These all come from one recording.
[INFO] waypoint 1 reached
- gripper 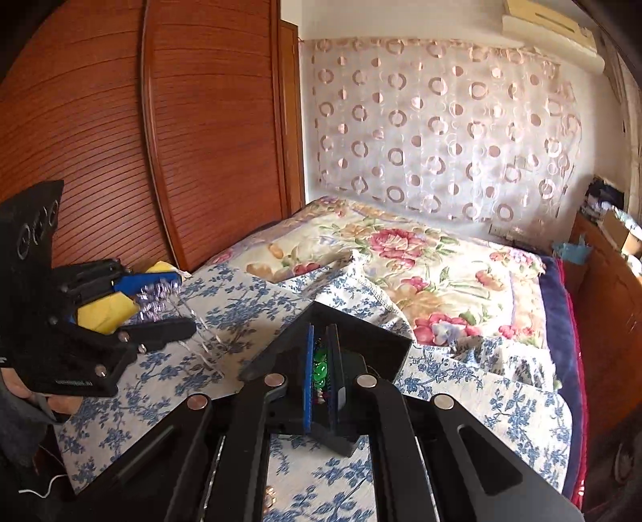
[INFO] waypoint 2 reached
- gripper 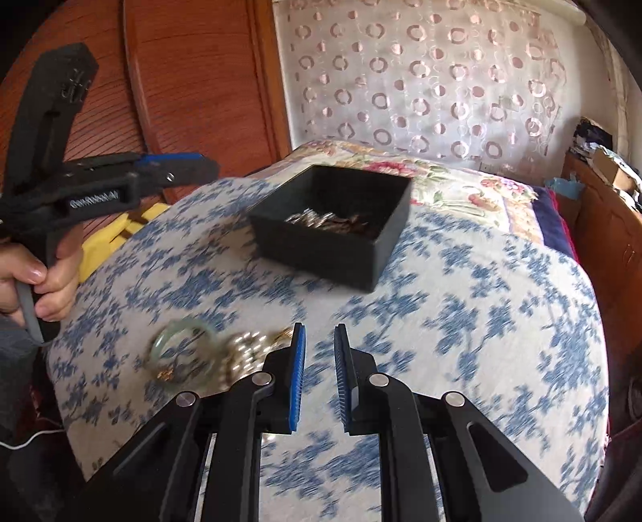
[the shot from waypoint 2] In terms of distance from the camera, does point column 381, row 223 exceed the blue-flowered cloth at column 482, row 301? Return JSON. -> {"answer": true}
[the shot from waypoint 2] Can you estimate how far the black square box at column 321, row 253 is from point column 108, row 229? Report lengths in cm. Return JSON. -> {"answer_cm": 66.0}
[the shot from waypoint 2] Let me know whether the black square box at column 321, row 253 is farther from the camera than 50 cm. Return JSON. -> {"answer": false}
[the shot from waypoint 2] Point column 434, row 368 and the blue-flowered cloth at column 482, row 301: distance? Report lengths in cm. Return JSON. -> {"answer_cm": 8.3}
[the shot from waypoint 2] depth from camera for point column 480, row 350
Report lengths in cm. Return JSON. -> {"answer_cm": 15.4}
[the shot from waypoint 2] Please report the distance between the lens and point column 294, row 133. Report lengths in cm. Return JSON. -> {"answer_cm": 213.8}
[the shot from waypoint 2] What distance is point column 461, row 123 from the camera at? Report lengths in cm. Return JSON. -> {"answer_cm": 140.6}
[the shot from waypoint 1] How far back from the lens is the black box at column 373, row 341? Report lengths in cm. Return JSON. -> {"answer_cm": 26.1}
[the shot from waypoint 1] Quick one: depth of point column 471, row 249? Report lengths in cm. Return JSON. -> {"answer_cm": 102.8}
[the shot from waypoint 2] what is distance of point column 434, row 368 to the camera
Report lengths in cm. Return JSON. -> {"answer_cm": 15.2}
